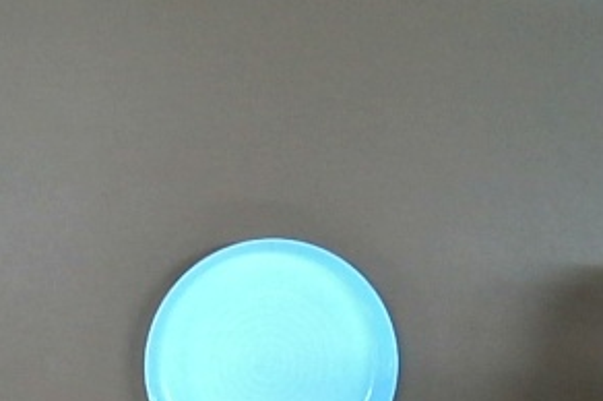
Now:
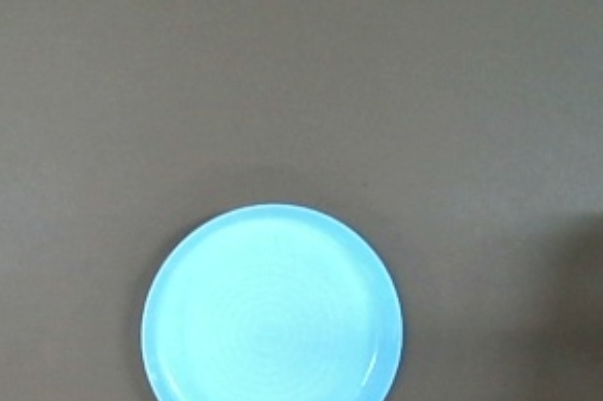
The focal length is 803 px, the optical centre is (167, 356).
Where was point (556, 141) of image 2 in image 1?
[554, 195]
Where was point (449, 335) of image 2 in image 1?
[442, 376]
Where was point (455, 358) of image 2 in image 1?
[447, 398]
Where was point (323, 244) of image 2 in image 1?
[325, 281]
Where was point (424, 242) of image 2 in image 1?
[423, 285]
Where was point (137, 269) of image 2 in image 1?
[144, 294]
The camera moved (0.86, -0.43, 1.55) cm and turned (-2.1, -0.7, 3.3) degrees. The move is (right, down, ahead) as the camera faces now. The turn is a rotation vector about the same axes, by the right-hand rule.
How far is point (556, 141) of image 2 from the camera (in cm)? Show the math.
Match in image 1: (554, 195)
Lens distortion: small
Without the rotation = (554, 195) rotated by (2.1, 0.7, -3.3) degrees = (559, 140)
Disparity in x = 559 − 556 = 3 px, too small to triangulate
Depth by eye ≈ 57.6 cm
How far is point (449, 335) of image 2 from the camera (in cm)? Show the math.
Match in image 1: (442, 376)
Lens distortion: small
Without the rotation = (442, 376) rotated by (2.1, 0.7, -3.3) degrees = (453, 330)
Disparity in y = 330 − 335 = -5 px, too small to triangulate
Depth by eye ≈ 59.0 cm
